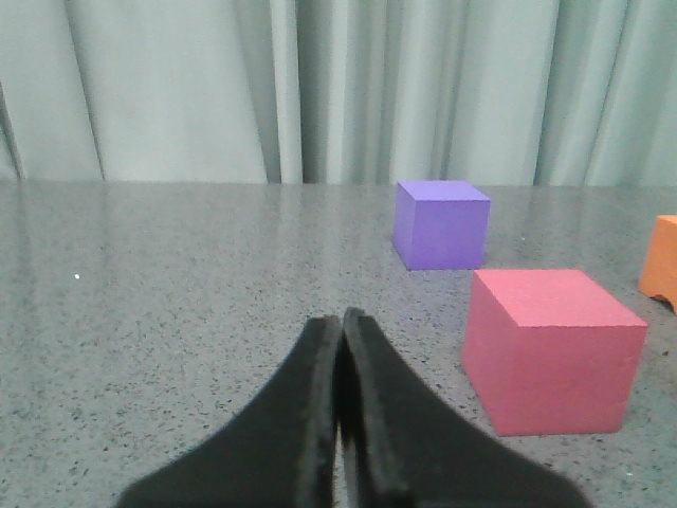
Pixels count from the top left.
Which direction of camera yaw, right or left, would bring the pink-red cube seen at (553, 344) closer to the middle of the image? right
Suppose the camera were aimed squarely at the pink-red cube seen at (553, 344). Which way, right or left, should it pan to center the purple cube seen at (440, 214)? left
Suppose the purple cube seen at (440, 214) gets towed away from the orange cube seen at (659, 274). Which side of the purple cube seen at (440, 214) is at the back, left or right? right
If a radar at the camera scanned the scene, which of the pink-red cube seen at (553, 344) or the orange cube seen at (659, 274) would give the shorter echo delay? the pink-red cube
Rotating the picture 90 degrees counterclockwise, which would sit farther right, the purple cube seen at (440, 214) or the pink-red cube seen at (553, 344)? the pink-red cube
